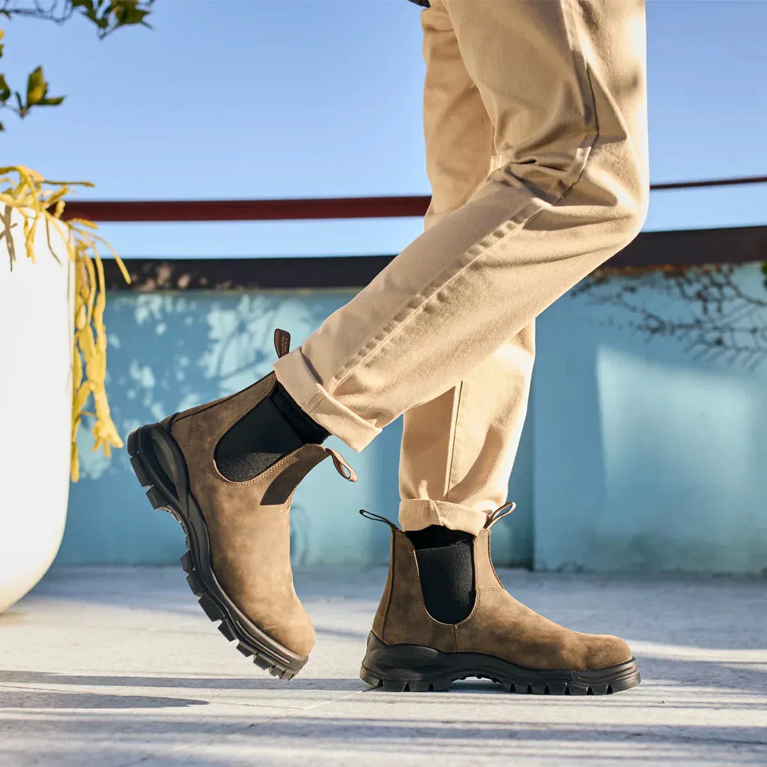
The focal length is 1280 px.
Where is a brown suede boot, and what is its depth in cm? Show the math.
Location: (234, 522)
Edge pixels: (201, 406), (280, 675)
Apparent size = √((280 − 201)² + (675 − 406)²) = 280 px
Actual size ≈ 29.8 cm
Depth = focal length × actual size ÷ apparent size = 1280 × 29.8 ÷ 280 = 136.2 cm
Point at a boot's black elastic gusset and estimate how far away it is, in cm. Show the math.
Location: (265, 436)
Edge pixels: (218, 468), (303, 413)
Apparent size = √((303 − 218)² + (468 − 413)²) = 101 px
Actual size ≈ 10.8 cm
Depth = focal length × actual size ÷ apparent size = 1280 × 10.8 ÷ 101 = 136.9 cm
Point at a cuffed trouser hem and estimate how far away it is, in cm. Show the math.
Location: (322, 402)
Edge pixels: (277, 360), (367, 445)
Apparent size = √((367 − 277)² + (445 − 360)²) = 124 px
Actual size ≈ 12.5 cm
Depth = focal length × actual size ÷ apparent size = 1280 × 12.5 ÷ 124 = 129.0 cm
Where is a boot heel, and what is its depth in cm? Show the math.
Location: (404, 667)
Edge pixels: (363, 659), (454, 677)
Apparent size = √((454 − 363)² + (677 − 659)²) = 93 px
Actual size ≈ 10.6 cm
Depth = focal length × actual size ÷ apparent size = 1280 × 10.6 ÷ 93 = 145.9 cm
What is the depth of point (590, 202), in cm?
129.5
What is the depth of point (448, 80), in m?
1.567
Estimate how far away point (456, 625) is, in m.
1.492
